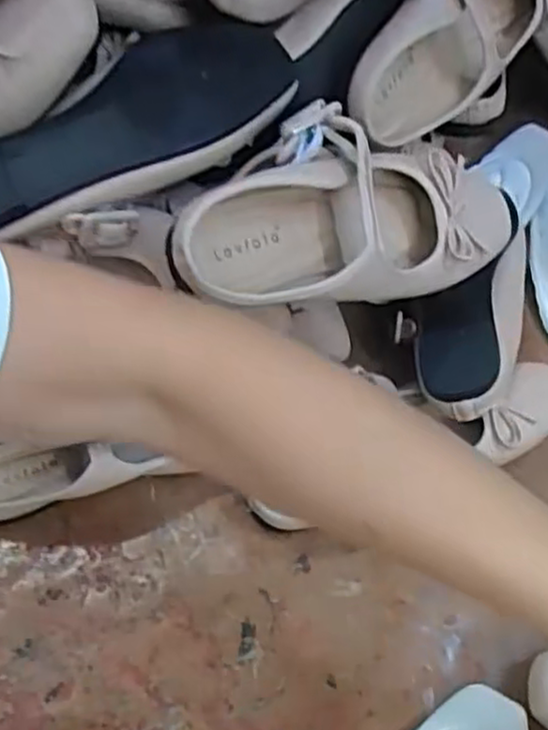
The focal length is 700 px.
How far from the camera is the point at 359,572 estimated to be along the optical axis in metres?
0.456

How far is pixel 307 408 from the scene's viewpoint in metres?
0.242

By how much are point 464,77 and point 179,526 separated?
40.7cm

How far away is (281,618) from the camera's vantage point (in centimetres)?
44.4

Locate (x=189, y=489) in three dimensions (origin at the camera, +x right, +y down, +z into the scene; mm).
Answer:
(-61, 94, 503)

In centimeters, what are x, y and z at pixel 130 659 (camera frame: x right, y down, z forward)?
(-9.3, 19.3, 43.2)

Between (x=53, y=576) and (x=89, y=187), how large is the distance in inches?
9.78

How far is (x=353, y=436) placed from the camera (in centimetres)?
24.5

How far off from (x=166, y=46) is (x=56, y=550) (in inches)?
12.78

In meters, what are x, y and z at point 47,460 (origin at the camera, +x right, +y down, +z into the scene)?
(-0.161, 0.073, 0.505)

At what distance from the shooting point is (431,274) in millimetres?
464

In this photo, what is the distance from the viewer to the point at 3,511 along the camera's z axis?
464 mm

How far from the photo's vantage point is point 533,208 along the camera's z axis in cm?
63.8

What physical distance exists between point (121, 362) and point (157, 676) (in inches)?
10.53

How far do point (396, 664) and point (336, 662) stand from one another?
39 millimetres

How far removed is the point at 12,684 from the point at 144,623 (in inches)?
3.52

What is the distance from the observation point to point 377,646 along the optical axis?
42.6cm

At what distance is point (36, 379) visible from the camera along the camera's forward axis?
242mm
